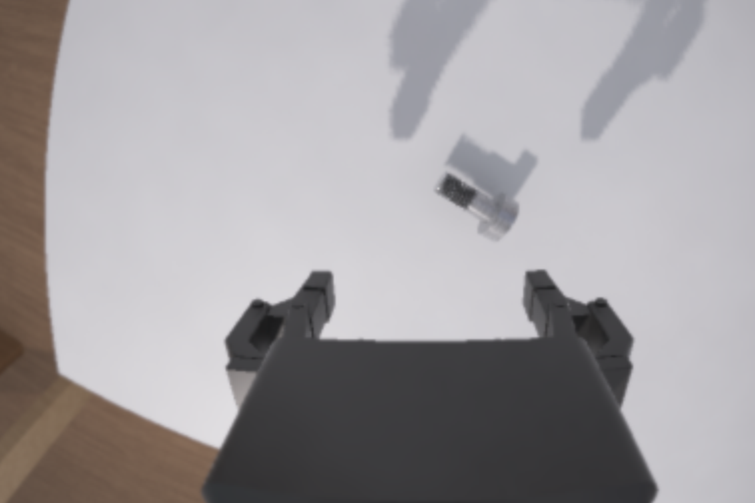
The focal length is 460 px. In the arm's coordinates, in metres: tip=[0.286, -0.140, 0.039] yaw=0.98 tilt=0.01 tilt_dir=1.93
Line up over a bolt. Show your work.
Bolt: at (480, 206)
Spot straight below the gripper: (428, 241)
Gap right in the image: about 0.024 m
Gap up in the image: about 0.023 m
Image right, in the arm's axes = (cos(yaw), sin(yaw)) = (cos(0.98), sin(0.98)) = (0.557, 0.830)
Image up, in the arm's axes = (-sin(yaw), cos(yaw)) = (-0.830, 0.557)
Move = gap right * image right + gap up * image up = 0.024 * (0.557, 0.830) + 0.023 * (-0.830, 0.557) = (-0.006, 0.033) m
Goal = tip + move = (0.286, -0.140) + (-0.006, 0.033) = (0.280, -0.107) m
Distance to move = sqrt((-0.006)^2 + 0.033^2) = 0.034 m
Lined up before the move (within 0.02 m)? 0.034 >= 0.02, so no
